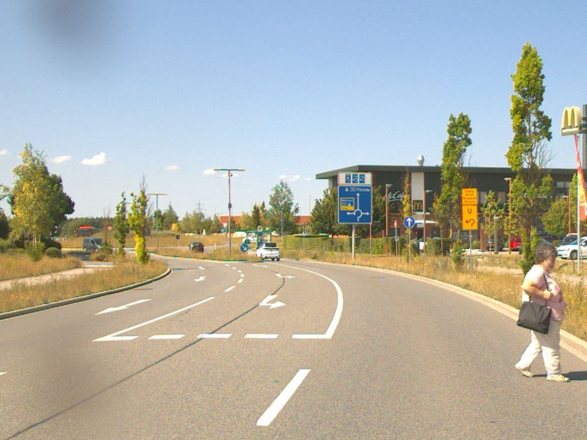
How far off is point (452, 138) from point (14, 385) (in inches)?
1045

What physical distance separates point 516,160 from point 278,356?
44.6 ft

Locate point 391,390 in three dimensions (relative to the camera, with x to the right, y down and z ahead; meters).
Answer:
(1.02, 1.69, 8.71)

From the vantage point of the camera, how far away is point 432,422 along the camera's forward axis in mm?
7008

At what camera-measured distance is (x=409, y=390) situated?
8.63 m

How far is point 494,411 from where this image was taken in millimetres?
7513

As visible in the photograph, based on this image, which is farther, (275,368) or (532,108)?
(532,108)

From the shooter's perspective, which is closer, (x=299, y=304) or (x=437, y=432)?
(x=437, y=432)

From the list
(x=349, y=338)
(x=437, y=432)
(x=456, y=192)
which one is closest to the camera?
(x=437, y=432)

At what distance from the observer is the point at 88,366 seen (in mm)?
10675

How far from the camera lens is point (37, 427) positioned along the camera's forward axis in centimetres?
706

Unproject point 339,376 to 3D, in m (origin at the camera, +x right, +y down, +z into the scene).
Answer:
(0.52, 1.68, 9.46)

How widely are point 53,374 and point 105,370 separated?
60 centimetres

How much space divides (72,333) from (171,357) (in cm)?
438

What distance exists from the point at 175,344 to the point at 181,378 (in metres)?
3.17

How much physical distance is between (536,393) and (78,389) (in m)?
4.70

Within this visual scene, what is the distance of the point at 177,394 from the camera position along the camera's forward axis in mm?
8522

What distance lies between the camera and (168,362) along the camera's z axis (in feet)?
35.1

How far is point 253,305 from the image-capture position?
65.3 feet

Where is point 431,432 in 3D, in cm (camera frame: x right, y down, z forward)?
(110, 162, 665)

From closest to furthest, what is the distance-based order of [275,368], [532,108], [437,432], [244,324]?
[437,432], [275,368], [244,324], [532,108]

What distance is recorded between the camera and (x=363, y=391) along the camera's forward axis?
27.9 feet

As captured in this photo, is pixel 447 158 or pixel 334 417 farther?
pixel 447 158
